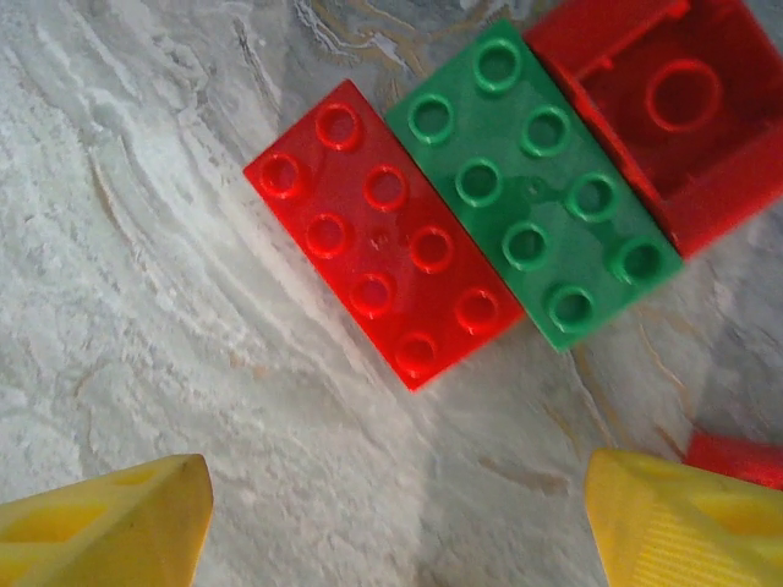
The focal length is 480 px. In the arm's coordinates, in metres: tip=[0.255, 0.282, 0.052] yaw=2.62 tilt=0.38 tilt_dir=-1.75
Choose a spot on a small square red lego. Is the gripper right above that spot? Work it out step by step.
Small square red lego: at (749, 461)
Where the gripper would land: (414, 413)
Gap right in the image ≈ 0.074 m
Gap up in the image ≈ -0.002 m
Image right, in the arm's axes = (cos(yaw), sin(yaw)) = (cos(2.62), sin(2.62)) = (-0.867, 0.498)
Image up, in the arm's axes = (-sin(yaw), cos(yaw)) = (-0.498, -0.867)
Move = gap right × image right + gap up × image up = 0.074 × (-0.867, 0.498) + (-0.002) × (-0.498, -0.867) = (-0.063, 0.039) m
Goal = tip + move = (0.255, 0.282) + (-0.063, 0.039) = (0.192, 0.321) m
Distance to move = √((-0.063)² + 0.039²) = 0.074 m
Lined up (within 0.02 m)? 0.074 ≥ 0.02, so no
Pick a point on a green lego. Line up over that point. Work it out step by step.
Green lego: at (491, 129)
Where the gripper would land: (414, 413)
Gap right in the image ≈ 0.018 m
Gap up in the image ≈ 0.068 m
Image right, in the arm's axes = (cos(yaw), sin(yaw)) = (cos(2.62), sin(2.62)) = (-0.867, 0.498)
Image up, in the arm's axes = (-sin(yaw), cos(yaw)) = (-0.498, -0.867)
Move = gap right × image right + gap up × image up = 0.018 × (-0.867, 0.498) + 0.068 × (-0.498, -0.867) = (-0.049, -0.050) m
Goal = tip + move = (0.255, 0.282) + (-0.049, -0.050) = (0.206, 0.232) m
Distance to move = √((-0.049)² + (-0.050)²) = 0.070 m
Already lined up (within 0.02 m)? 0.070 ≥ 0.02, so no
